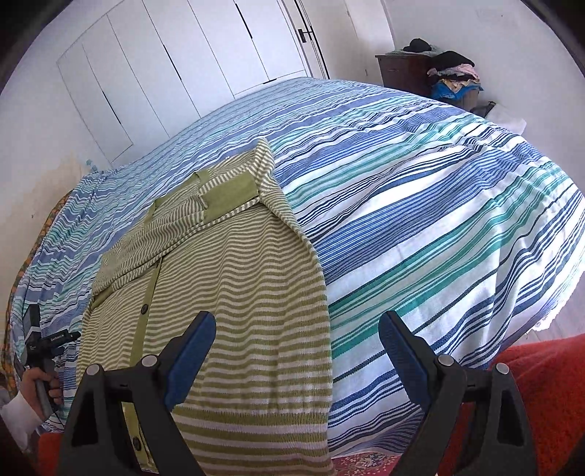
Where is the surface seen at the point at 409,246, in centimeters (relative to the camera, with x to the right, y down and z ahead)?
(9.1, -0.4, 16.5)

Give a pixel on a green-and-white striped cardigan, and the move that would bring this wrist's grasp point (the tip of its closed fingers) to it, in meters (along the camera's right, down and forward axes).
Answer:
(234, 278), offset (-0.058, -0.012, 0.072)

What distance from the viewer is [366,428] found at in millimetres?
105

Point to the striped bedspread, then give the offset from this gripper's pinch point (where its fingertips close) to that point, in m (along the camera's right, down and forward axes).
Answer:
(420, 204), offset (0.121, -0.082, 0.064)

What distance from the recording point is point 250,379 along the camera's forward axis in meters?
0.130

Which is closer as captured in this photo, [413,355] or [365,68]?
[413,355]

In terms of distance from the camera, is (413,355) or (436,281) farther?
(436,281)

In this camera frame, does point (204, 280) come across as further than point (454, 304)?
Yes

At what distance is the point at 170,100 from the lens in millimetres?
1601

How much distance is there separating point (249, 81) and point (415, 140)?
7.172 ft

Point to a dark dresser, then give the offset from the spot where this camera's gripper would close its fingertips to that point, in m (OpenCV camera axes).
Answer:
(402, 71), offset (0.792, -1.373, 1.002)

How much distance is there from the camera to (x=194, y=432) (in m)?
0.117

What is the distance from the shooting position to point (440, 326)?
0.111m

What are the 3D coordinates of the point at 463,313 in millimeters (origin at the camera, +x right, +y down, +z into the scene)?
(105, 39, 108)

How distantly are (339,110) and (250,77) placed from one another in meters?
1.933

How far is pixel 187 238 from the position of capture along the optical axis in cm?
30.0

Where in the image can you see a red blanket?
[540,362]

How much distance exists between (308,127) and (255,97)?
0.915m

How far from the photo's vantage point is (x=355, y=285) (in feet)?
0.529

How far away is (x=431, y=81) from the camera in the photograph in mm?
1084

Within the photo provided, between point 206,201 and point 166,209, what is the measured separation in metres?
0.166
